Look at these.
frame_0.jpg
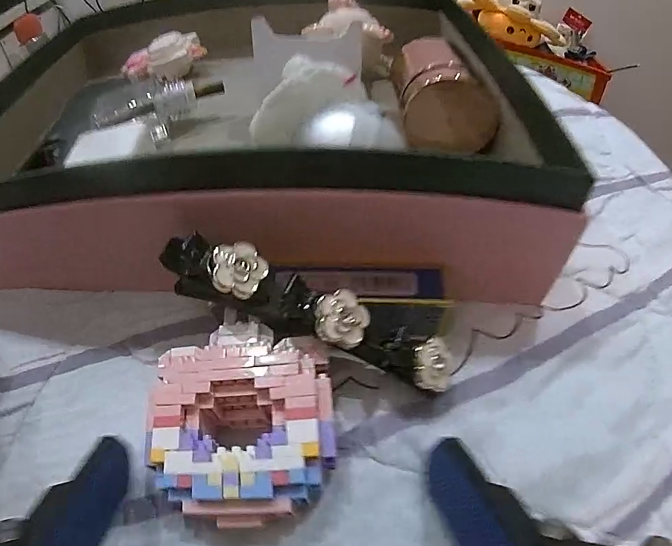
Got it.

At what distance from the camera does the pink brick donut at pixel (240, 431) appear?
Roughly 11.5 cm

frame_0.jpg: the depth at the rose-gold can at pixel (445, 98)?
Roughly 17.4 cm

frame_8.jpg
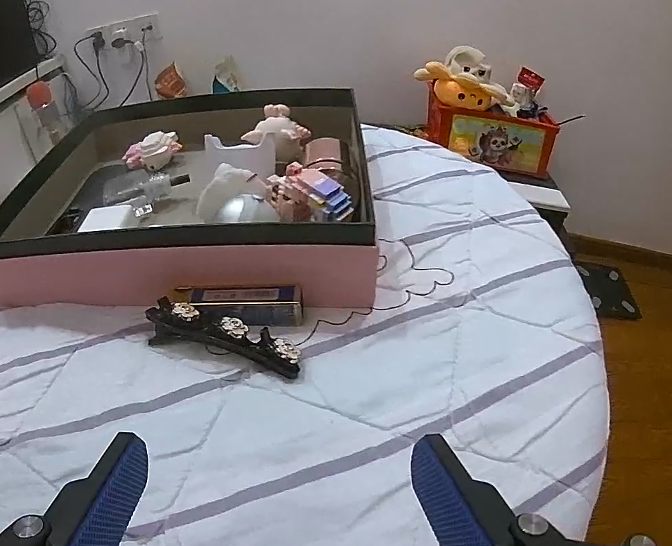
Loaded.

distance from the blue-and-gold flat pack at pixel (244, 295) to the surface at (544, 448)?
Roughly 18.2 cm

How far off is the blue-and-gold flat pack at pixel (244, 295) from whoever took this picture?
Roughly 23.6 cm

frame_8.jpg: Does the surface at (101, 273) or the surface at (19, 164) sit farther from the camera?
The surface at (19, 164)

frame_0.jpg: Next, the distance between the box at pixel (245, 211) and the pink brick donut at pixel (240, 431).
Roughly 6.3 cm

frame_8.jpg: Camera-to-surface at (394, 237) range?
Roughly 30.4 cm

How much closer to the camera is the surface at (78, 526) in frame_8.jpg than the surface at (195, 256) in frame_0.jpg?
5.6 cm

